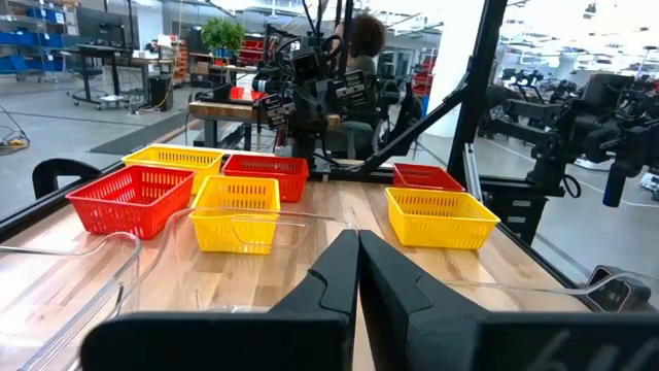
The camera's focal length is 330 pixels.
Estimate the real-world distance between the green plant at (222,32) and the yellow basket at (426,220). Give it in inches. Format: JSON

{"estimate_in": 66.1}

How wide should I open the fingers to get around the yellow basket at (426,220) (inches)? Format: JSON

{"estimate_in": 6.4}

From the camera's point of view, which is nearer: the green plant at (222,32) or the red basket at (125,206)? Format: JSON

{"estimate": "red basket"}

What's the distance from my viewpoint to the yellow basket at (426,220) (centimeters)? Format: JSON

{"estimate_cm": 49.6}

